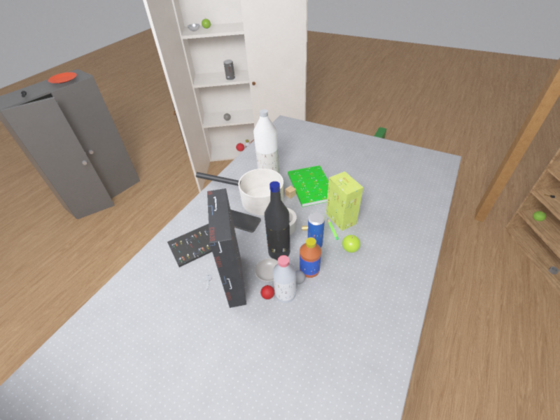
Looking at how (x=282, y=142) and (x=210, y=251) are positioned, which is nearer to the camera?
(x=210, y=251)

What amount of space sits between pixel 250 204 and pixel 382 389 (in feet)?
2.338

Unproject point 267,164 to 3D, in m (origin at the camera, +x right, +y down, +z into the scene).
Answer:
(-0.049, -0.180, 1.275)

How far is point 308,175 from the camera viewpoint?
1.356 m

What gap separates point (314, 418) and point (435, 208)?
848 millimetres

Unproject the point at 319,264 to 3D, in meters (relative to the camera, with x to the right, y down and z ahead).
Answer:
(0.123, 0.168, 0.991)

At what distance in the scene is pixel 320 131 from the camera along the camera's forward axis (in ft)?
5.331

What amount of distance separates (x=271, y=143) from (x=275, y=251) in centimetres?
42.4

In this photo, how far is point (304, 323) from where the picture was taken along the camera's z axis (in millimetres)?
910

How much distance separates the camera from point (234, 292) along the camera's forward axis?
0.898 m

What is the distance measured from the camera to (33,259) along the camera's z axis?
203.0 cm

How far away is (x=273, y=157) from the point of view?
4.139 feet

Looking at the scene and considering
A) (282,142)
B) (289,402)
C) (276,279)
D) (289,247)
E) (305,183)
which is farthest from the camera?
(282,142)

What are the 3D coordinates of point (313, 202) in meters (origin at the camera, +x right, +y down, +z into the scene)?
(0.130, -0.029, 1.246)

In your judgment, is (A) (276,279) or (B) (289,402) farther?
(A) (276,279)

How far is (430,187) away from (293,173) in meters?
0.561

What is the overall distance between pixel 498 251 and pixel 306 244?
62.57 inches

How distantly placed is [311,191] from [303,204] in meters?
0.077

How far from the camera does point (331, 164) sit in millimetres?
1432

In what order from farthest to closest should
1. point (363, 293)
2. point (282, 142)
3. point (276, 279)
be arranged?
point (282, 142) → point (363, 293) → point (276, 279)

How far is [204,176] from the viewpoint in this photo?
1.220 meters

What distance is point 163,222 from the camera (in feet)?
7.253

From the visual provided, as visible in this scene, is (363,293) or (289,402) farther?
(363,293)
